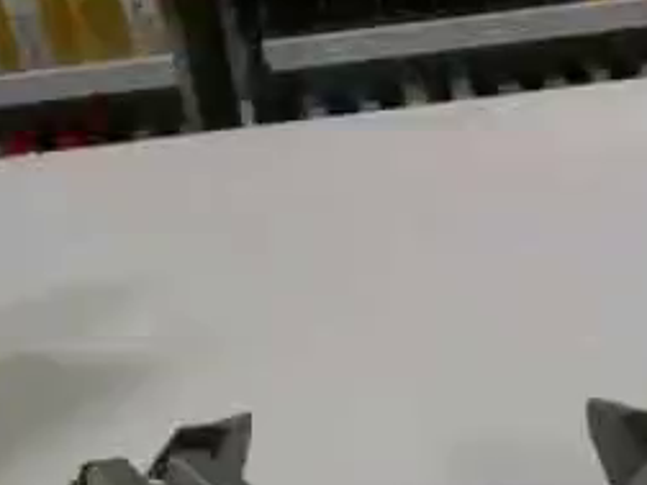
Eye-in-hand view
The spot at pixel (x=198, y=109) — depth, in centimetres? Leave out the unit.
105.1

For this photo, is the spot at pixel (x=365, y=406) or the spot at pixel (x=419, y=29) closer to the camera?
spot at pixel (x=365, y=406)

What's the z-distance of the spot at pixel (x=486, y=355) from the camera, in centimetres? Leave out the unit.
36.0

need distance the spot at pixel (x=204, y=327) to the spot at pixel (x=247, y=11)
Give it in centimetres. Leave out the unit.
74.2

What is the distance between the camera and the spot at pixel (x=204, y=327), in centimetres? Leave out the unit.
41.4

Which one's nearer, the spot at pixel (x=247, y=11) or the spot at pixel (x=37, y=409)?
spot at pixel (x=37, y=409)

